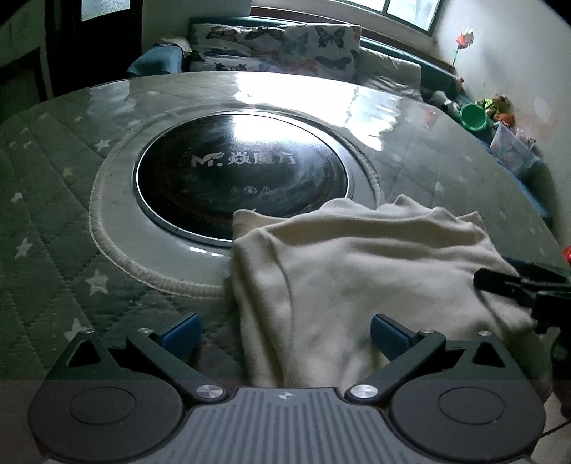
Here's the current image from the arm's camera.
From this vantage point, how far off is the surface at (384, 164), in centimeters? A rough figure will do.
about 31cm
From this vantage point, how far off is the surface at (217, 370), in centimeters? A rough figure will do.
about 14cm
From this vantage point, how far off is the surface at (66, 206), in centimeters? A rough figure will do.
about 18cm
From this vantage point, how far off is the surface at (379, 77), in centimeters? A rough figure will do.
about 150cm
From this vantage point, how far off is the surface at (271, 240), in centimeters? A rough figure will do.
about 18cm
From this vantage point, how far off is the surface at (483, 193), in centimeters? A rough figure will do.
about 34cm
